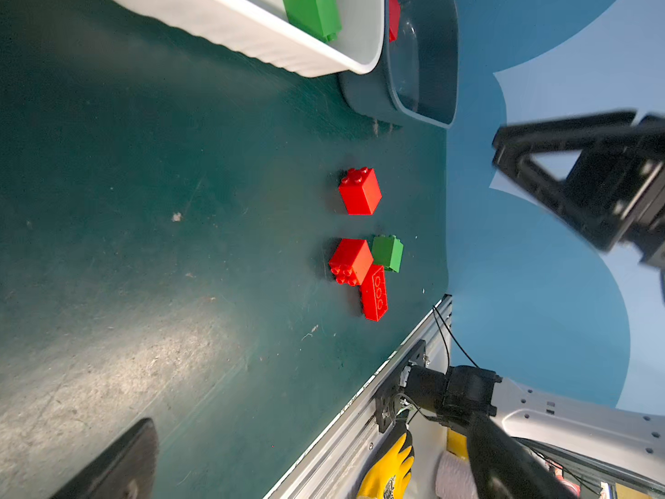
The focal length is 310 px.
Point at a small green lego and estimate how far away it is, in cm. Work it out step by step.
Location: (310, 0)
Endpoints: (287, 16), (336, 5)
Size in the image = √((336 − 287)² + (16 − 5)²) = 50 px
Real size ≈ 4.2 cm
Distance from the camera = focal length × real size / size in the image = 310 × 4.2 / 50 = 26.0 cm
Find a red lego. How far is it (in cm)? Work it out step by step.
Location: (359, 188)
Endpoints: (342, 197), (378, 186)
Size in the image = √((378 − 342)² + (197 − 186)²) = 38 px
Real size ≈ 4.3 cm
Distance from the camera = focal length × real size / size in the image = 310 × 4.3 / 38 = 35.1 cm
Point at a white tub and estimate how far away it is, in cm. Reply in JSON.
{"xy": [231, 9], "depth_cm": 15.3}
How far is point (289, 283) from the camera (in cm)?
29.9
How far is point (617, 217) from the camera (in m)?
0.172
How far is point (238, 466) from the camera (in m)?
0.267
